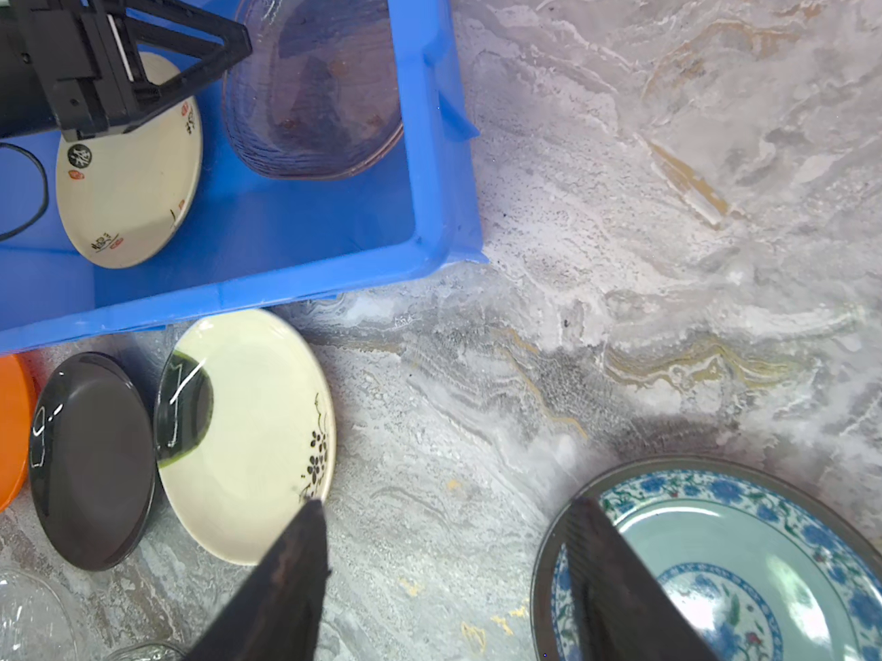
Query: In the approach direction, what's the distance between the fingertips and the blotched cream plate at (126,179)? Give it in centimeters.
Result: The blotched cream plate at (126,179) lies ahead of the gripper tips, along the gripper axis, by 28.6 centimeters.
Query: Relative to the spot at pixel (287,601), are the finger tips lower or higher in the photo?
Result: In the photo, the finger tips appear higher than the spot at pixel (287,601).
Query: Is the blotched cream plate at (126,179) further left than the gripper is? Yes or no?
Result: yes
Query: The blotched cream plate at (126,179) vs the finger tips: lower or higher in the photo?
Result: In the photo, the blotched cream plate at (126,179) appears higher than the finger tips.
